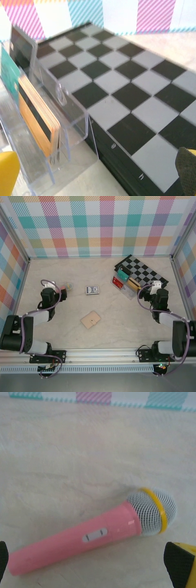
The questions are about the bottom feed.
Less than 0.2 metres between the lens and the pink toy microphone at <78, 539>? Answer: Yep.
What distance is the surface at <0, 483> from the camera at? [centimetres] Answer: About 21.6 centimetres.
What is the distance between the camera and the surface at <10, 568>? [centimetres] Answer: About 14.0 centimetres.
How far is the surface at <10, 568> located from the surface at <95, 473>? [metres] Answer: About 0.161 metres.
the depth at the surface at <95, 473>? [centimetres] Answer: About 24.3 centimetres.
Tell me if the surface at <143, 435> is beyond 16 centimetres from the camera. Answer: Yep.
